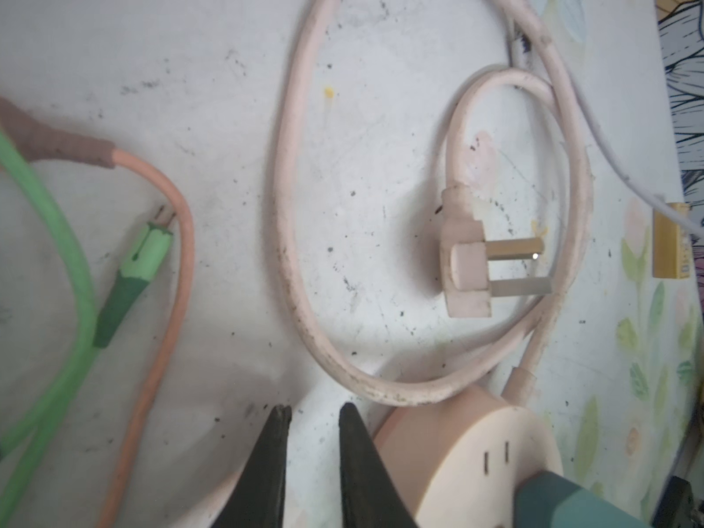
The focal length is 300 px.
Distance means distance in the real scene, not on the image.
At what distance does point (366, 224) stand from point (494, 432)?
87 millimetres

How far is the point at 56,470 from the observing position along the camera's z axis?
6.8 cm

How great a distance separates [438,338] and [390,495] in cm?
8.6

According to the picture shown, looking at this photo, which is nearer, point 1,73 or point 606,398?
point 1,73

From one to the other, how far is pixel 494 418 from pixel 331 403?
6.1 centimetres

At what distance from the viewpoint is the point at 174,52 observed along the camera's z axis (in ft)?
0.26

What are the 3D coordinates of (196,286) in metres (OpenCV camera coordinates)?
(-0.048, 0.006, 0.085)

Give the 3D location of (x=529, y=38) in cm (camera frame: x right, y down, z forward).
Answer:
(9.4, -11.4, 17.0)

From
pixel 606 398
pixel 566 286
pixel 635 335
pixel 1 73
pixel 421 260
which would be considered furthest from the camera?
pixel 635 335

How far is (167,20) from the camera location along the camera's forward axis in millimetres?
78

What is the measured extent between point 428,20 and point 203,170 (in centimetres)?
12.1

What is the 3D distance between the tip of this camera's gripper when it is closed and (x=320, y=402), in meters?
0.02

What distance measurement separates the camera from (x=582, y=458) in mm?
228

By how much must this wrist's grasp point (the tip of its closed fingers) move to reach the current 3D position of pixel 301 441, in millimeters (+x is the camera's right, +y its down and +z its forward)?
(-6, 12, 13)

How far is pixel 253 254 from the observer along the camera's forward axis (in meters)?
0.09

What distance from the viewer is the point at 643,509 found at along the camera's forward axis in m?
0.29

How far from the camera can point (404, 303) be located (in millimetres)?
131

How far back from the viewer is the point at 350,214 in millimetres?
114

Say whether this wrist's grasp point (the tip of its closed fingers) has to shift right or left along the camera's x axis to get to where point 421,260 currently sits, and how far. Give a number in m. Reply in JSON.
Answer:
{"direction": "right", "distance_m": 0.043}

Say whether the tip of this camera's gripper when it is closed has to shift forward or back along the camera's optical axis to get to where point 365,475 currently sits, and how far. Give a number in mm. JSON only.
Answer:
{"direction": "back", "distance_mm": 26}

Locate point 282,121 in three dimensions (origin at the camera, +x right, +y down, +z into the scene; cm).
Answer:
(-2.4, -4.5, 9.8)

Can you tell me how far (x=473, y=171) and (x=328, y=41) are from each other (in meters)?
0.09

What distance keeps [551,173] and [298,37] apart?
0.562 ft

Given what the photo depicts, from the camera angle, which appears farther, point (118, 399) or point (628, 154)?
point (628, 154)

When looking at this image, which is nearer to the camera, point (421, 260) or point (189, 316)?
point (189, 316)

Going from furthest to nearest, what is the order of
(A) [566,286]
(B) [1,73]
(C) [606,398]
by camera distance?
(C) [606,398] → (A) [566,286] → (B) [1,73]

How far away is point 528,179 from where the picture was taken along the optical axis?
0.18 metres
